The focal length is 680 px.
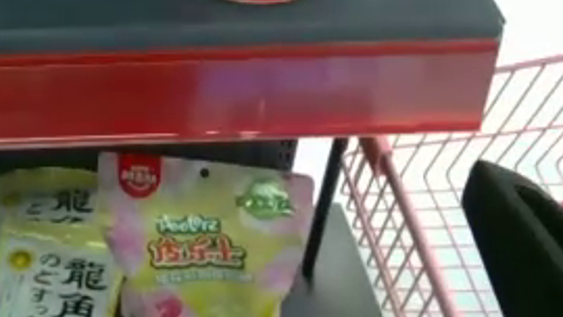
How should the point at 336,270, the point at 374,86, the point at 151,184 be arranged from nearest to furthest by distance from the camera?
the point at 374,86 → the point at 151,184 → the point at 336,270

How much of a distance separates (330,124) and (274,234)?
244 millimetres

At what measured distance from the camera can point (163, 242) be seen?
54.5 centimetres

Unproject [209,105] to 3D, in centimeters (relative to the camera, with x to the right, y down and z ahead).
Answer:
(-3.1, -2.2, 29.0)

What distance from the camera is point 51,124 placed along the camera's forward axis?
0.908ft

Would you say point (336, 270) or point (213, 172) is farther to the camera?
point (336, 270)

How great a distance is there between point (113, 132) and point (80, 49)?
1.48 inches

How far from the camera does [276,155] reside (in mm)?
556

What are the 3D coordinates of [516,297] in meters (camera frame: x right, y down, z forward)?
(0.036, 0.022, 0.117)

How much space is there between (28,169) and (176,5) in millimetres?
502

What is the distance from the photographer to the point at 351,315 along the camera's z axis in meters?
1.215

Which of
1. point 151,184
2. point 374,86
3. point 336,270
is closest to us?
point 374,86

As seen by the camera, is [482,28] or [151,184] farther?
[151,184]

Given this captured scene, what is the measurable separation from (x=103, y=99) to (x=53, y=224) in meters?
0.434

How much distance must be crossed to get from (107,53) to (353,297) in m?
1.027

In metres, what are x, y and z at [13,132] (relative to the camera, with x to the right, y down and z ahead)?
(-0.113, -0.011, 0.275)

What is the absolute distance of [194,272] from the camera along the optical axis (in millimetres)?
560

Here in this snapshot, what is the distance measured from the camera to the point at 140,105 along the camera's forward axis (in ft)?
0.927

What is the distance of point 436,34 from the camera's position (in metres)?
0.303

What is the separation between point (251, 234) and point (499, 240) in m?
0.423

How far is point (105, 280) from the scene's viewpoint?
25.19 inches

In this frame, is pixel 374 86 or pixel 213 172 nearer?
pixel 374 86

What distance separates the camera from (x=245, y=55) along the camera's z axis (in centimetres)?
28.4
